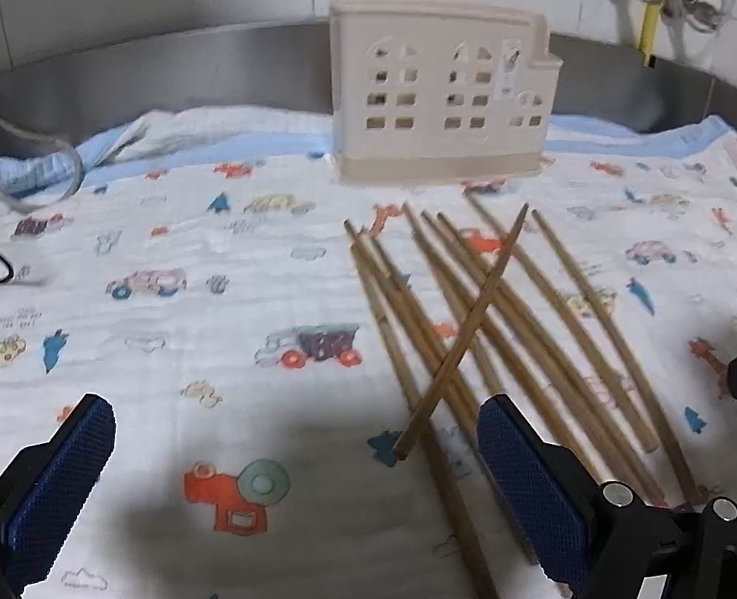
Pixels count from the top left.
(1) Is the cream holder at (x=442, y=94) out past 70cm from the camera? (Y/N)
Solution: N
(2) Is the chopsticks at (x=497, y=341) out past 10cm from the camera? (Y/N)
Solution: Y
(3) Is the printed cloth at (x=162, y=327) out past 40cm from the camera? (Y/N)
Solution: N
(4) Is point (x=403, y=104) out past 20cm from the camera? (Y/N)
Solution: Y
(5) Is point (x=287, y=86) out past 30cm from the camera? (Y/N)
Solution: Y
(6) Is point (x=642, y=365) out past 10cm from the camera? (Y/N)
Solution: Y
